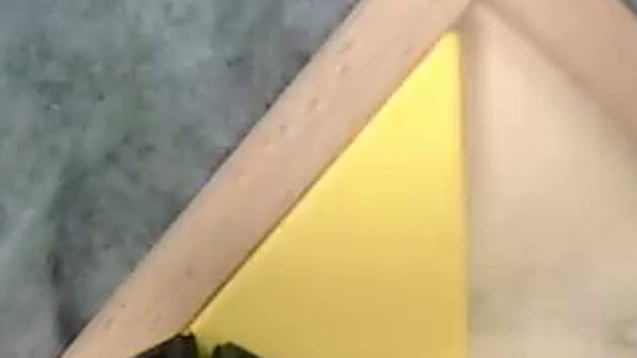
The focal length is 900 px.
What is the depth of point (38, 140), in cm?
13.4
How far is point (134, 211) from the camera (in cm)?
13.8
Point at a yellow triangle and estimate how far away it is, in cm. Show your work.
Position in the image: (349, 299)
Endpoints: (236, 274), (465, 269)
Apparent span = sqrt((465 - 236)^2 + (274 - 269)^2) = 229 px
Actual span ≈ 3.4 cm
Distance = focal length * actual span / apparent span = 900 * 3.4 / 229 = 13.4 cm
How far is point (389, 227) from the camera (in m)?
0.13
